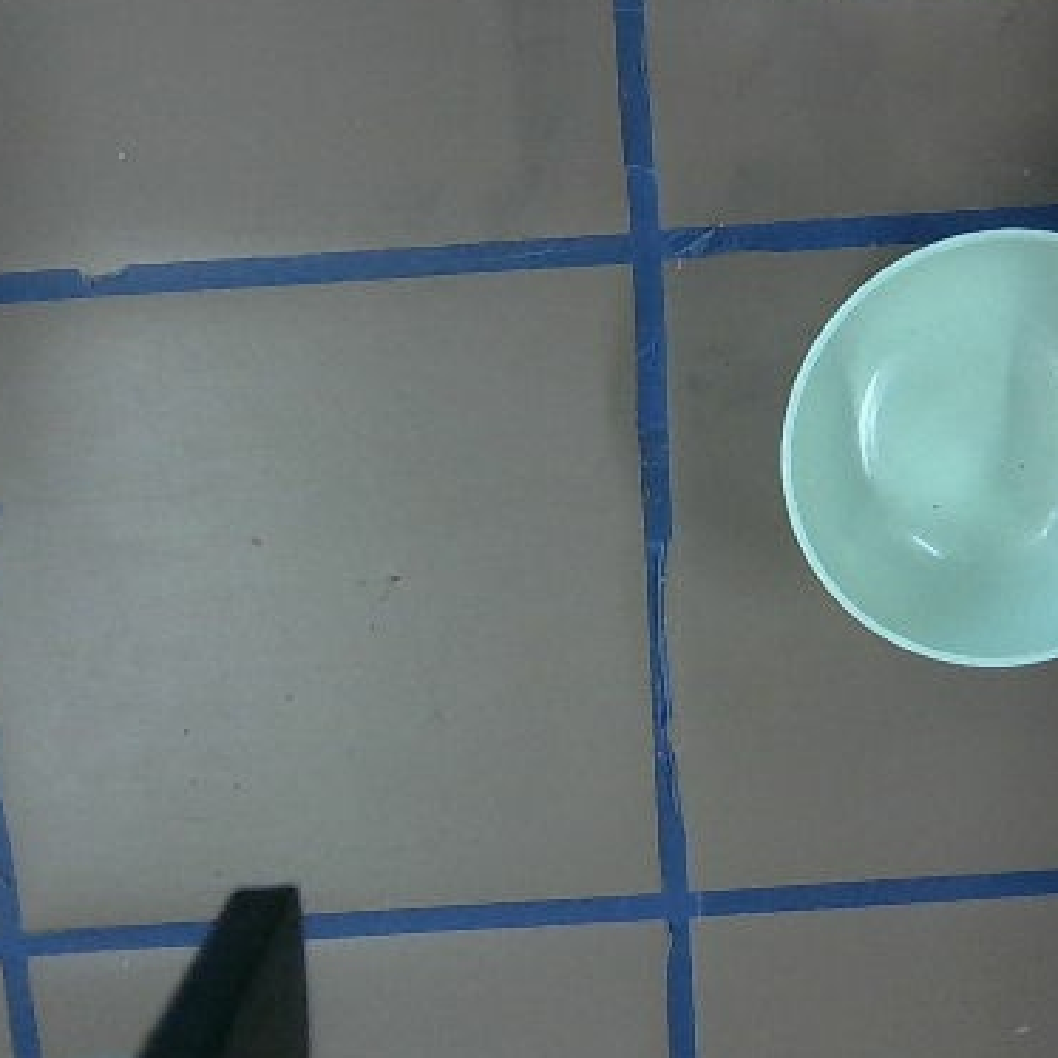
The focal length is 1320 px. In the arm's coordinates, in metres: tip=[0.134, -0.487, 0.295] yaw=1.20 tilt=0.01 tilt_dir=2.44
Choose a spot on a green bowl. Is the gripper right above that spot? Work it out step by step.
Green bowl: at (1005, 441)
Spot straight below the gripper: (632, 515)
Offset right in the picture ≈ 0.127 m
Offset up in the picture ≈ 0.023 m
Picture right, in the arm's axes = (cos(yaw), sin(yaw)) = (cos(1.20), sin(1.20)) = (0.362, 0.932)
Picture up, in the arm's axes = (-sin(yaw), cos(yaw)) = (-0.932, 0.362)
Move = offset right × picture right + offset up × picture up = 0.127 × (0.362, 0.932) + 0.023 × (-0.932, 0.362) = (0.025, 0.127) m
New position = tip + move = (0.134, -0.487) + (0.025, 0.127) = (0.159, -0.360) m
Distance to move = √(0.025² + 0.127²) = 0.129 m
Lined up (within 0.02 m)? 0.129 ≥ 0.02, so no
